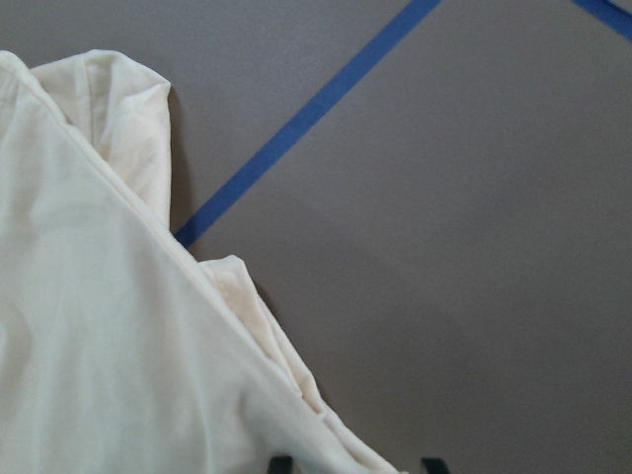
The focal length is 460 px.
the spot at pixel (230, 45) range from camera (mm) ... 218
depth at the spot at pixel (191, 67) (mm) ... 221
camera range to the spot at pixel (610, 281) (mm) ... 164
